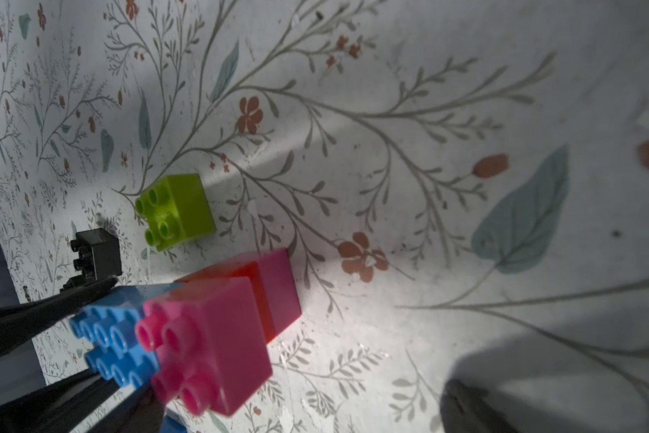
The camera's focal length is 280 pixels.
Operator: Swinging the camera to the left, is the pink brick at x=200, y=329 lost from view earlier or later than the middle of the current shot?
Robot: later
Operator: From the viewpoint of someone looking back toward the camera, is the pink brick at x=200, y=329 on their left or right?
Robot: right
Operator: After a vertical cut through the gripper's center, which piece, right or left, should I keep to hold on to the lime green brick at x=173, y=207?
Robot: left
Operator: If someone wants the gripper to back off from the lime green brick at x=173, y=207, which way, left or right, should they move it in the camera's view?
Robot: right
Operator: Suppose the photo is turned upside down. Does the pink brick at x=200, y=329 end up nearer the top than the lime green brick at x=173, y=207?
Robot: yes
